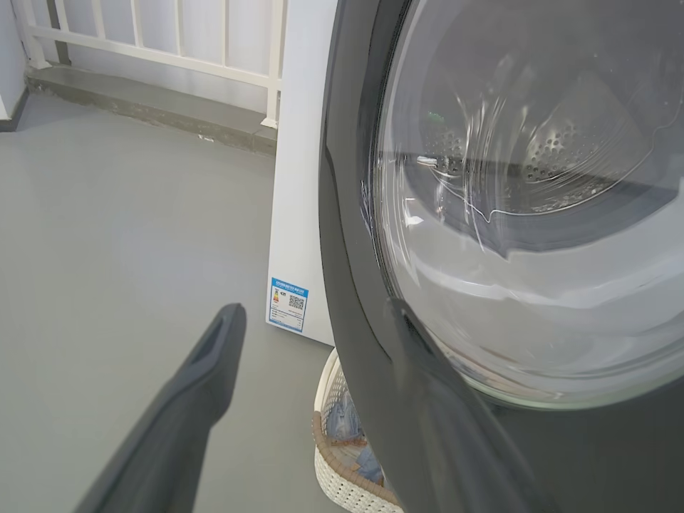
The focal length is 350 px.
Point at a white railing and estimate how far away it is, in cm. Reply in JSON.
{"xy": [154, 56], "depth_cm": 116.2}
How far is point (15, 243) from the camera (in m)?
0.69
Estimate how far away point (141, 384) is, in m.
0.51
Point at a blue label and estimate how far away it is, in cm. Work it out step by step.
Pixel: (288, 306)
Endpoints: (269, 302), (306, 308)
Apparent size = sqrt((306 - 269)**2 + (308 - 302)**2) = 37 px
True size ~ 6.3 cm
Depth = focal length * true size / apparent size = 350 * 6.3 / 37 = 59.6 cm
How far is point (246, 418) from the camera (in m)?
0.50
